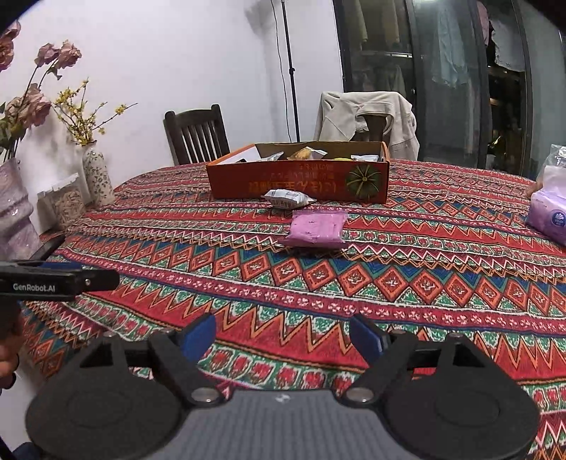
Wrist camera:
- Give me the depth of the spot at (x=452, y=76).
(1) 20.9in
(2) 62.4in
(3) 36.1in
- 2
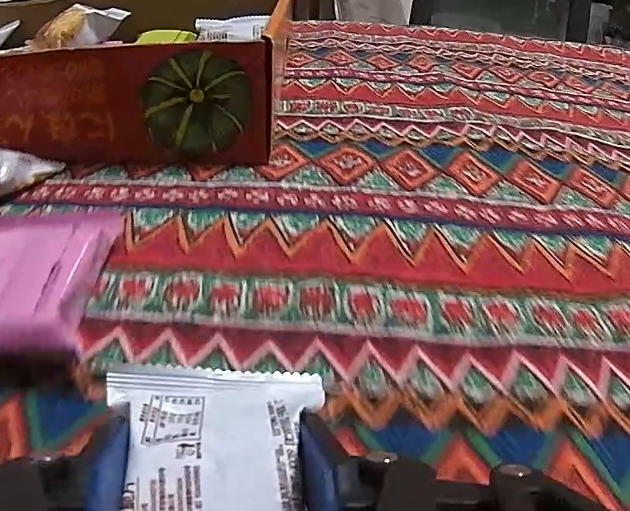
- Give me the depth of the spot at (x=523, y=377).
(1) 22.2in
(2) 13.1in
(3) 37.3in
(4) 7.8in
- 4
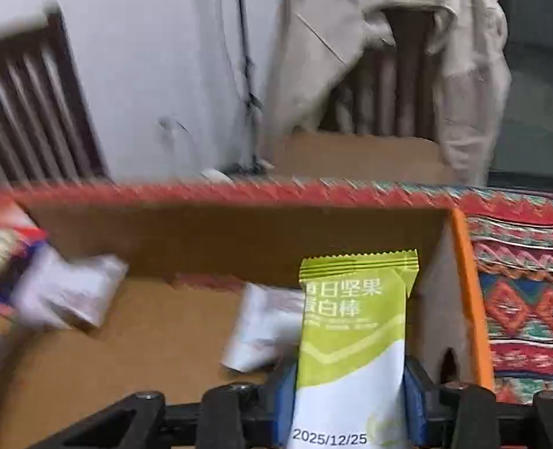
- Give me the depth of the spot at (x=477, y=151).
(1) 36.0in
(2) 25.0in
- 1
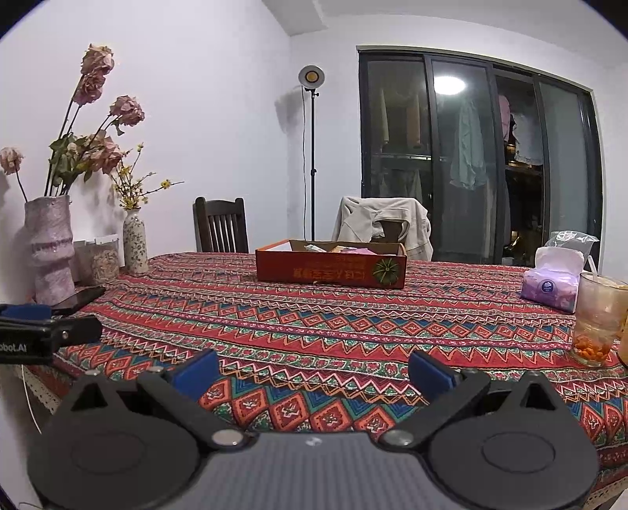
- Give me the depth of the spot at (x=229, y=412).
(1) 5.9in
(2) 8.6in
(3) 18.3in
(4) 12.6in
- 2
